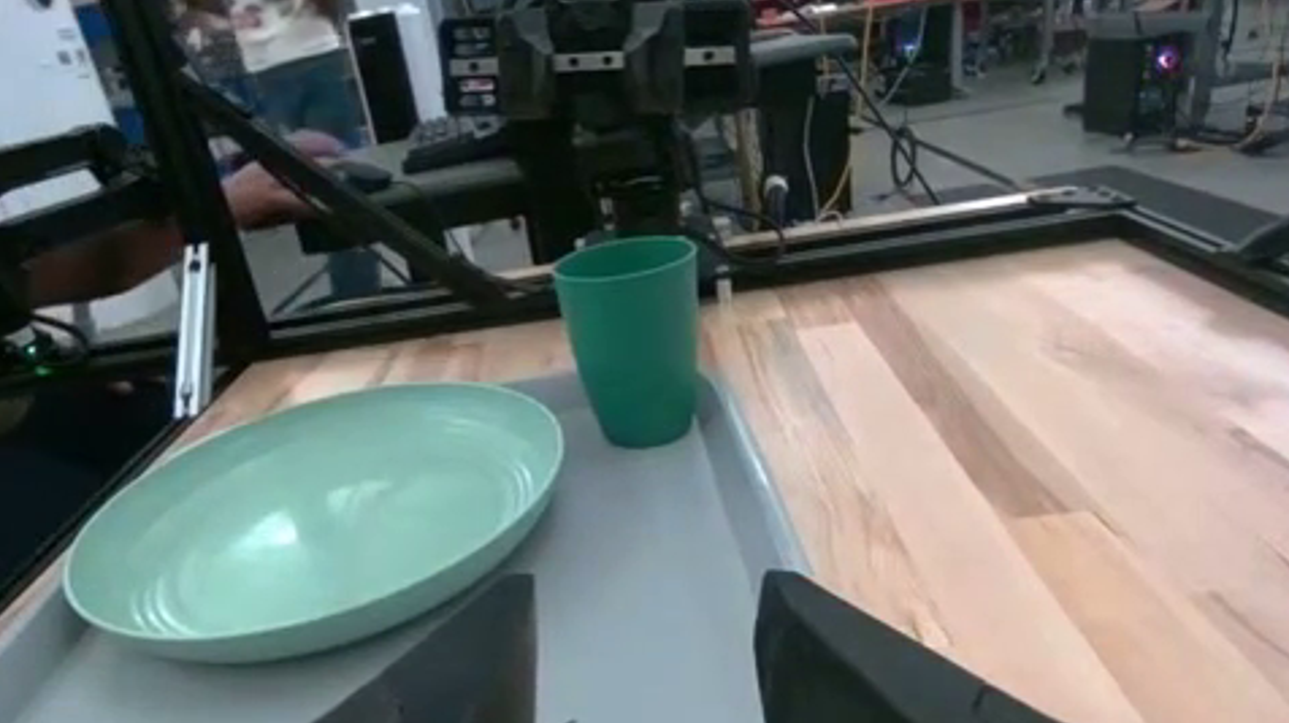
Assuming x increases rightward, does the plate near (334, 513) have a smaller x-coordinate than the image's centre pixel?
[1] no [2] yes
2
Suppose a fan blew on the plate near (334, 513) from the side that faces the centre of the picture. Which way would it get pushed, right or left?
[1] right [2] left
2
